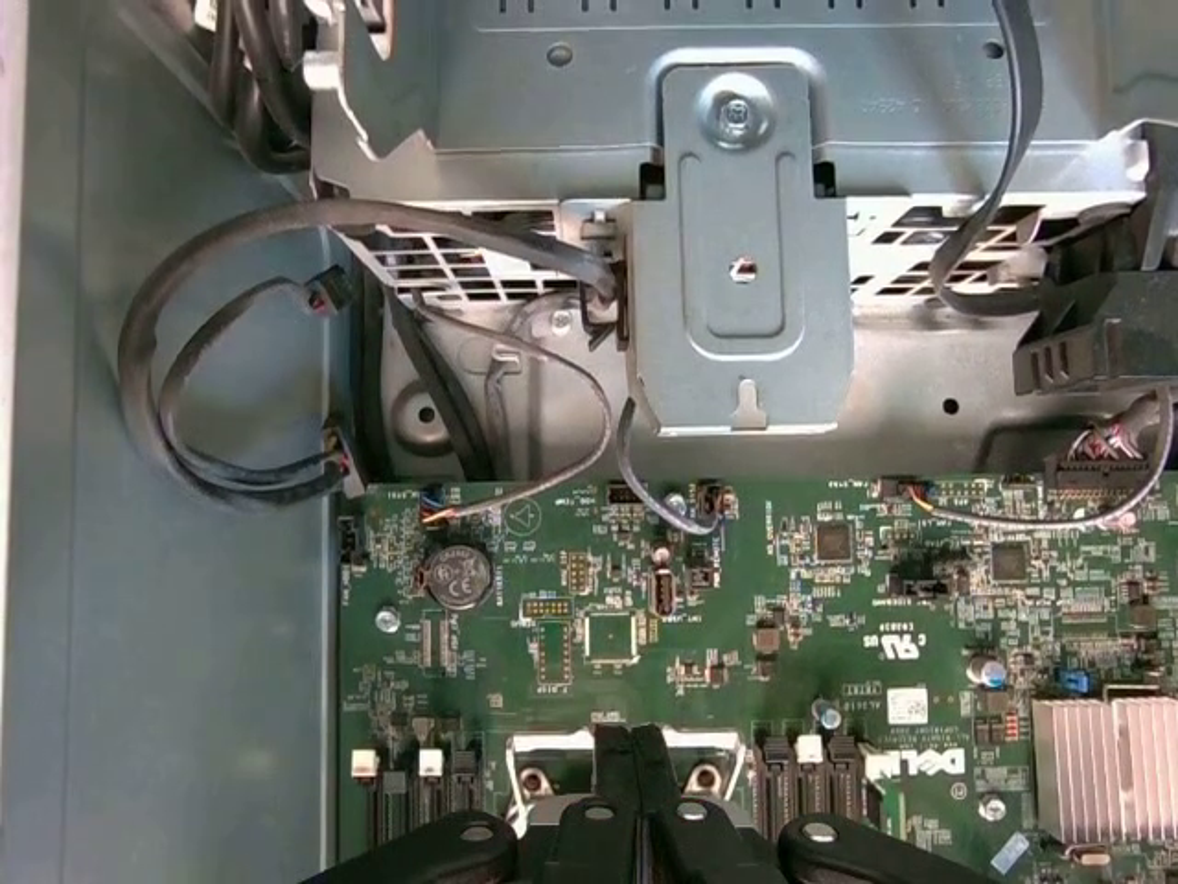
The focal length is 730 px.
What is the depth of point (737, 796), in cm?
23.4
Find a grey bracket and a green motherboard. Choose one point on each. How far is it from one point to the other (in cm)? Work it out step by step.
Grey bracket: at (742, 336), depth ≈ 16.1 cm
Green motherboard: at (877, 636), depth ≈ 23.8 cm
Offset in the image plane ≈ 10.5 cm
Depth offset = 23.8 − 16.1 = 7.7 cm
Distance = √(offset in the image plane² + depth offset²) = √(10.5² + 7.7²) = 13.0 cm
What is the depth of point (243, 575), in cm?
18.0
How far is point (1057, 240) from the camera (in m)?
0.197
